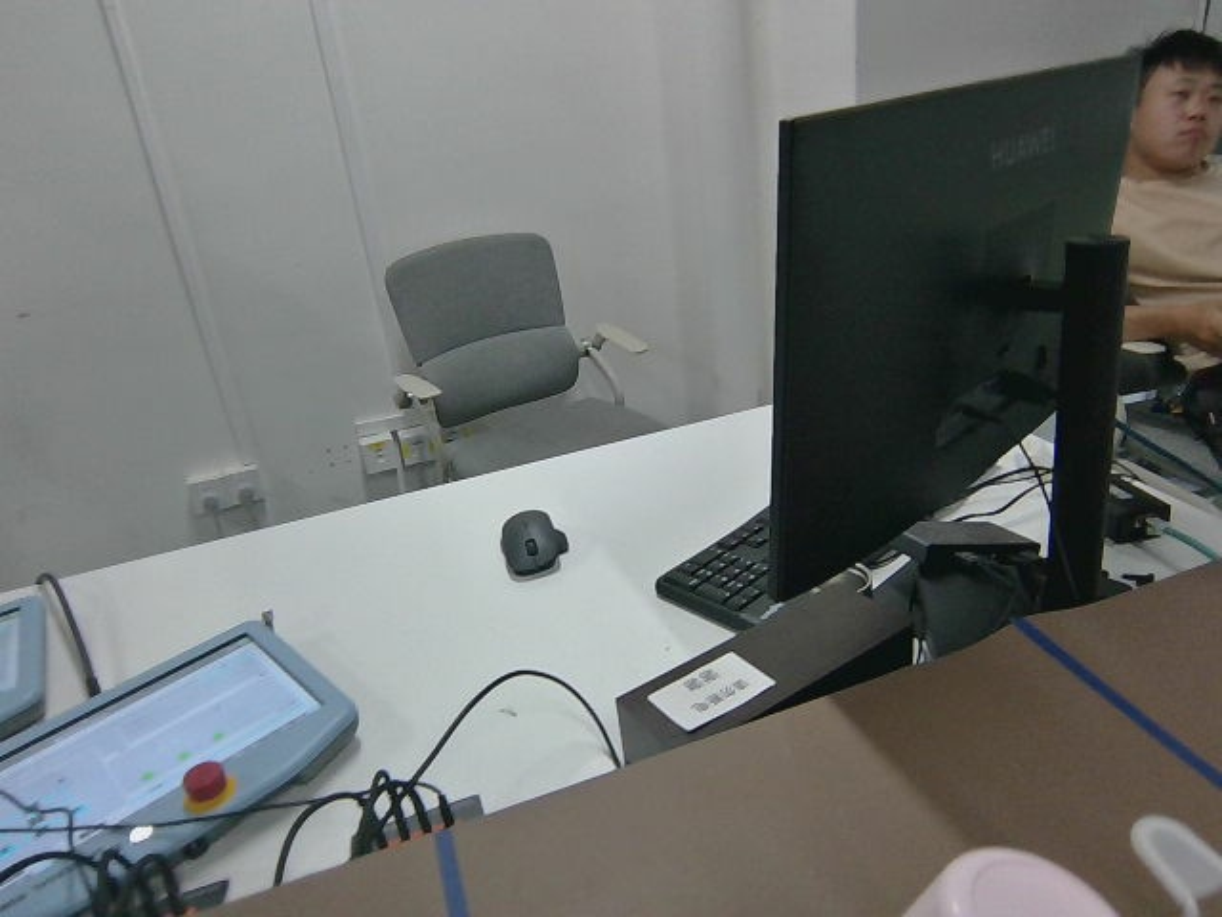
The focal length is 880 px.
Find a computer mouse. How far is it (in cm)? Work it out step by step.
Location: (531, 543)
Edge pixels: (502, 551), (562, 531)
Apparent span = sqrt((562 - 502)**2 + (551 - 531)**2) = 63 px
True span ~ 6.7 cm
Distance from the camera = focal length * true span / apparent span = 880 * 6.7 / 63 = 93.6 cm
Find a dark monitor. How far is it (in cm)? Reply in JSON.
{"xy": [930, 209], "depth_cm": 56.7}
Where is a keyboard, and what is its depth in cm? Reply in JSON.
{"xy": [718, 583], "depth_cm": 84.9}
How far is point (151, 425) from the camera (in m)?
2.166
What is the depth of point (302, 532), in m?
1.083
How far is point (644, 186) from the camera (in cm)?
240.1
